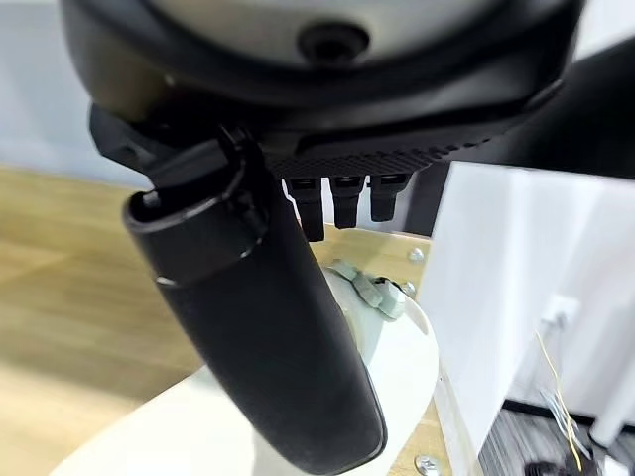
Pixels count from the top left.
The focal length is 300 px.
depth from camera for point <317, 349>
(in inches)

3 inches

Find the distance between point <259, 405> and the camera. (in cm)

7 centimetres

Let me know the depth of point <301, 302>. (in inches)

3 inches

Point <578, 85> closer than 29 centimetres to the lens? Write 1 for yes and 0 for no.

1

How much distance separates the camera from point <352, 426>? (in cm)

9 centimetres

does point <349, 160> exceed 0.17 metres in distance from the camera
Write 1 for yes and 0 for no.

0

